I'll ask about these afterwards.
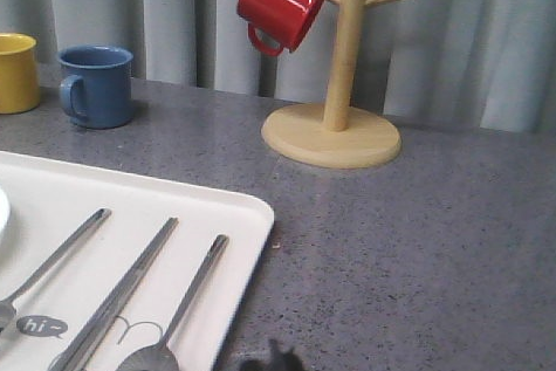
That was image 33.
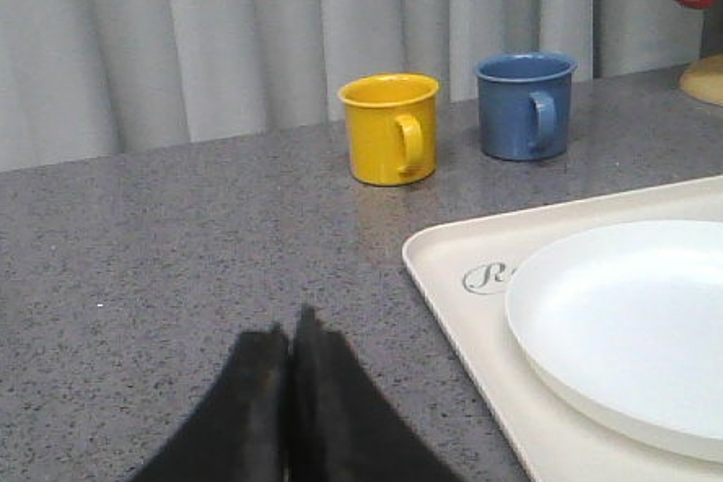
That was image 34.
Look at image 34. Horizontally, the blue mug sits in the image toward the right.
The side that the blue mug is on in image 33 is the left.
